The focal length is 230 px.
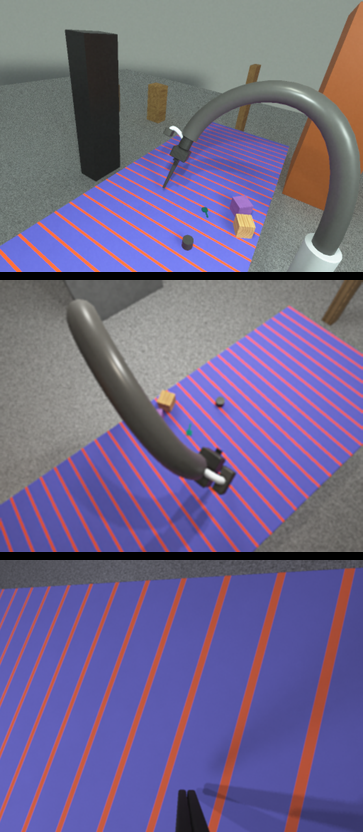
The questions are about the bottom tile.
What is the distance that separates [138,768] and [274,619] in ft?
0.55

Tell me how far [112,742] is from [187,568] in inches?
52.93

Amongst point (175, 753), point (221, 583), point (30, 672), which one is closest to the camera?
point (175, 753)

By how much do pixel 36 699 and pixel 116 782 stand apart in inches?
6.48

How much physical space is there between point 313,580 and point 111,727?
0.700 feet

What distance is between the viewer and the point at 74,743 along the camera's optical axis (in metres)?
0.23

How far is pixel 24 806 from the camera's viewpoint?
239 mm

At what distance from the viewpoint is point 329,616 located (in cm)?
17.2

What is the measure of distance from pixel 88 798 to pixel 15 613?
33.0cm

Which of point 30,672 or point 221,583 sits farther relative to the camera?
point 30,672

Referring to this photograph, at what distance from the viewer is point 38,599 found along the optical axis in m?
0.34

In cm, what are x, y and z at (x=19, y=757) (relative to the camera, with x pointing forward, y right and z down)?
(26.4, -19.4, 7.3)

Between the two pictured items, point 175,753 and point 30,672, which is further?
point 30,672

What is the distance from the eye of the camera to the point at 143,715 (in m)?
0.21

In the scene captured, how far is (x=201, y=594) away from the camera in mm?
223

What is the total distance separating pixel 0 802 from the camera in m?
0.26

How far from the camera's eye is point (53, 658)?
11.41 inches

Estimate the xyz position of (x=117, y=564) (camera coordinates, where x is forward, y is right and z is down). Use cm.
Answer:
(158.6, -44.3, -90.7)

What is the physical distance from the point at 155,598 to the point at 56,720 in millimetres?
177

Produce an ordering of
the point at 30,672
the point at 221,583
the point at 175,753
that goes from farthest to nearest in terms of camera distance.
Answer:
the point at 30,672 → the point at 221,583 → the point at 175,753

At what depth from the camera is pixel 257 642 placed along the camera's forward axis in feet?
0.62

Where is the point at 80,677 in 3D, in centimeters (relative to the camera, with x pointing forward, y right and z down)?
(26.0, -11.7, -2.2)
